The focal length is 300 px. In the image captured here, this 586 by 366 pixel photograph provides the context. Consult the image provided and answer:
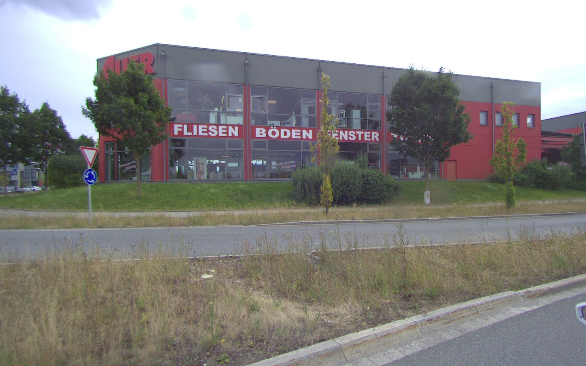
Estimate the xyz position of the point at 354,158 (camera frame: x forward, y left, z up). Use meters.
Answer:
(22.65, -4.58, 1.76)

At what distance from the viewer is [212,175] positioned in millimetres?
25617

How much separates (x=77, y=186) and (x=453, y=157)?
34274mm

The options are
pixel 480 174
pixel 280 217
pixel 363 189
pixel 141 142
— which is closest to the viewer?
pixel 280 217

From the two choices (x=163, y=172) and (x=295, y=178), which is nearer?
(x=295, y=178)

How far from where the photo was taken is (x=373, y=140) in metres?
29.6

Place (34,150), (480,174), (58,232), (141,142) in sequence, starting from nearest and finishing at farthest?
(58,232) → (141,142) → (34,150) → (480,174)

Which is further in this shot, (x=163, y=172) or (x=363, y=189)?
(x=163, y=172)

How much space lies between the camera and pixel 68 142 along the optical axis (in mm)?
31636

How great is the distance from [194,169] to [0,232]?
714 inches

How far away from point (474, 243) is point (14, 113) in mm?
32313

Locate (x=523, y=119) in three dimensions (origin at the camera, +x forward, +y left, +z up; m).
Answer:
(34.61, -26.24, 7.00)

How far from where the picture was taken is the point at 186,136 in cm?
2512

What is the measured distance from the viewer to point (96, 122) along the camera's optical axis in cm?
1766

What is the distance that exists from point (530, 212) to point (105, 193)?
77.4ft

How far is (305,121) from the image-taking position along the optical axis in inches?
1171

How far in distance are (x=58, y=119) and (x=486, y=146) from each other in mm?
45691

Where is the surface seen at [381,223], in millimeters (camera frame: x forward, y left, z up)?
(11435, -3338, -1462)

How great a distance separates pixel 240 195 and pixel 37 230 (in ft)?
35.2

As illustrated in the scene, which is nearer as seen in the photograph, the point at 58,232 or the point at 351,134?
the point at 58,232

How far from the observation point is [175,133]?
24.9 m

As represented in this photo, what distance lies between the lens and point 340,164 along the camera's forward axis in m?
19.8

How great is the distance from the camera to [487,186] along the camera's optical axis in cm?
2694
